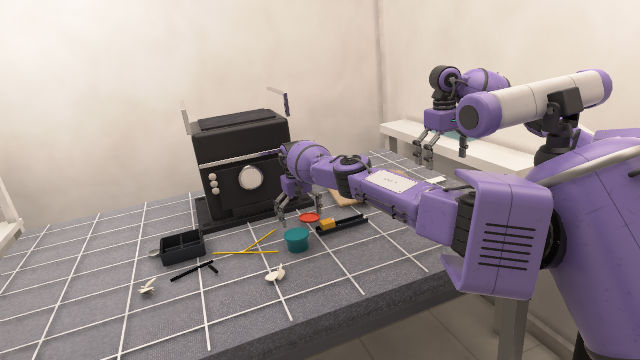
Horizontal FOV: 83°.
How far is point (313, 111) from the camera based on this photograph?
2326mm

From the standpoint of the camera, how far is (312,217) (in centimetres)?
139.7

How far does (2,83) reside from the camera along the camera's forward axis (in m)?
1.72

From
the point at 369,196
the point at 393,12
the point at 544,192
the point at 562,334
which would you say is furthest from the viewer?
the point at 393,12

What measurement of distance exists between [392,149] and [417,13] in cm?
76.0

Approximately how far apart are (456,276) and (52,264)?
1.37 meters

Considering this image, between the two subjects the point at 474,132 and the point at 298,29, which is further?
the point at 298,29

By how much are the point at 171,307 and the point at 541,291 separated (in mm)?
1496

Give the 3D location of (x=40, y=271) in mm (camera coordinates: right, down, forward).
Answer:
(-965, 316, 1257)

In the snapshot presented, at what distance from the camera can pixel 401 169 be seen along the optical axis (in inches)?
70.02

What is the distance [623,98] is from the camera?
1.12 metres

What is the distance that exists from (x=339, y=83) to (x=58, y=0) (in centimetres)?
150.4

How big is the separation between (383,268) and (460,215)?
488mm

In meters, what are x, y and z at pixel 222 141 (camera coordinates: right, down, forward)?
(-0.353, -0.139, 1.316)

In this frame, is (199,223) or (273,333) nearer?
(273,333)

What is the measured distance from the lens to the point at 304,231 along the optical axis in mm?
1206

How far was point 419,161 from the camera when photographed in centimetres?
109.6

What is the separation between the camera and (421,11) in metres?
1.90

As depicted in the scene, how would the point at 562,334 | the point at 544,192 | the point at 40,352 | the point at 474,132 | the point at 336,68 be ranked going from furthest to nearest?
the point at 336,68 → the point at 562,334 → the point at 40,352 → the point at 474,132 → the point at 544,192

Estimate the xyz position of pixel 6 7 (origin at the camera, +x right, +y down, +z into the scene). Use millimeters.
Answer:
(-1418, -780, 1647)

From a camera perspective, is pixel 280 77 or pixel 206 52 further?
pixel 280 77

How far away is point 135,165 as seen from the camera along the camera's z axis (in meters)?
2.04

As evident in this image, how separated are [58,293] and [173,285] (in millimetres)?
368
